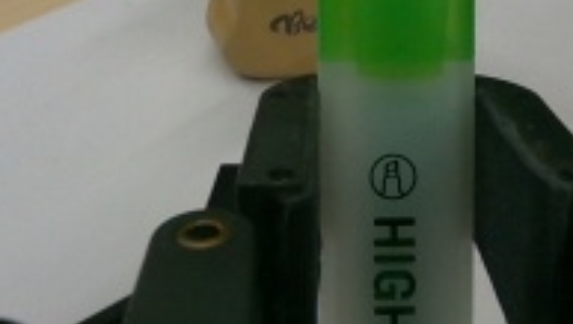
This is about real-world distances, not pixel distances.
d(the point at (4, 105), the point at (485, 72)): 8.7 in.
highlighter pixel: (396, 28)
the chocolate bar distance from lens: Chocolate bar not found.
